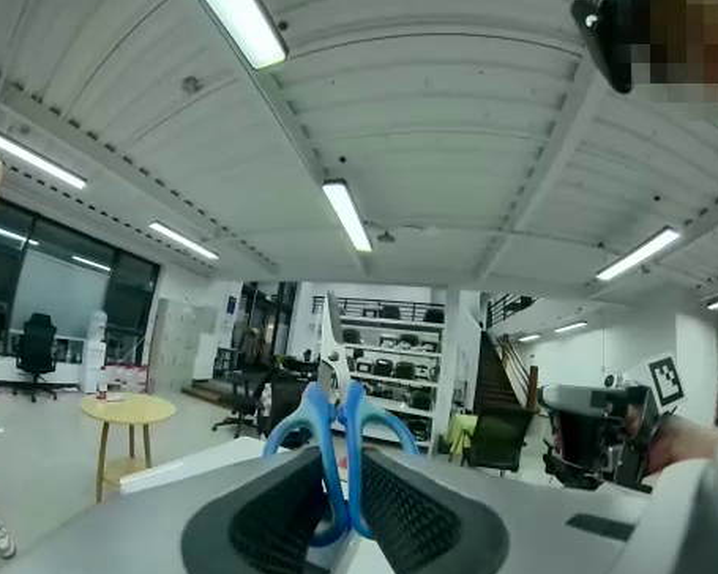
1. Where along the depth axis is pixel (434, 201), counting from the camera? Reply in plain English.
Pixel (434, 201) sits about 253 centimetres away.
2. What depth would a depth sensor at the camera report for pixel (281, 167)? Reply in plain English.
Estimated at 227 centimetres.
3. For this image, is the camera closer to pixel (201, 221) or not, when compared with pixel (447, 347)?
Yep
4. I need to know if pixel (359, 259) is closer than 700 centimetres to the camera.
Yep
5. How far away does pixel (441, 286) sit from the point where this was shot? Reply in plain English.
About 413 centimetres from the camera.
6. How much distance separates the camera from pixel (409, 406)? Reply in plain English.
336 centimetres from the camera.
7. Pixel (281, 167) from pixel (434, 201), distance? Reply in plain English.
Somewhere around 160 centimetres.
